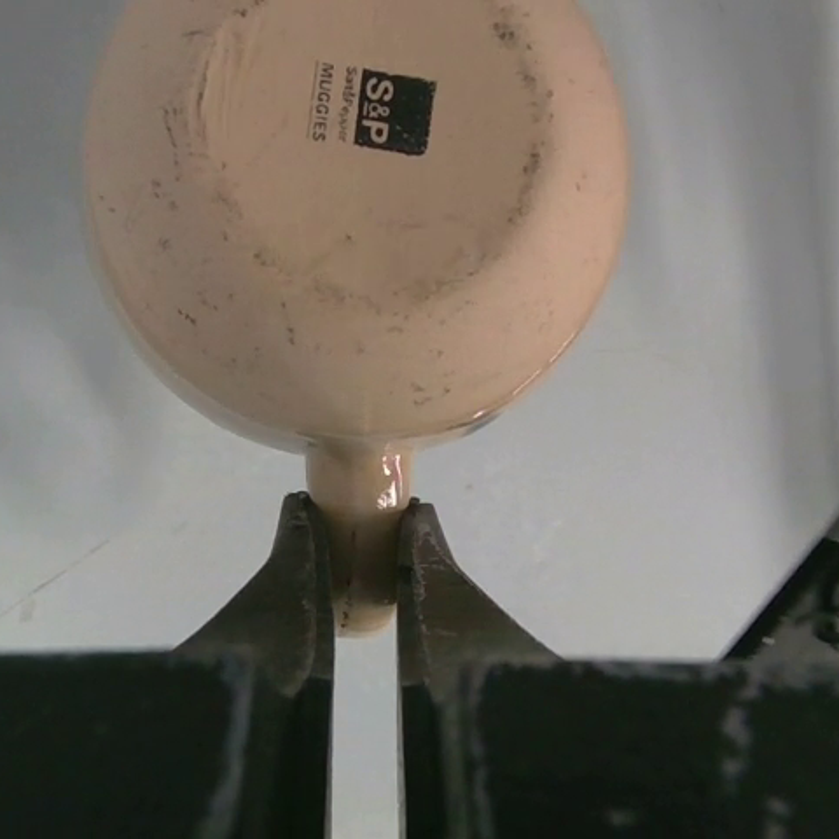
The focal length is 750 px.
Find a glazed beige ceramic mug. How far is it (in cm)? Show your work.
Location: (352, 194)
Edges: (124, 317), (588, 317)
Size in the image = 588 − 124 = 464 px
Actual size ≈ 6.7 cm
Distance = focal length × actual size / size in the image = 750 × 6.7 / 464 = 10.8 cm
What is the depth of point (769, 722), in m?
0.032
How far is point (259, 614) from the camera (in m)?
0.087
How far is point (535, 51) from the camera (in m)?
0.106
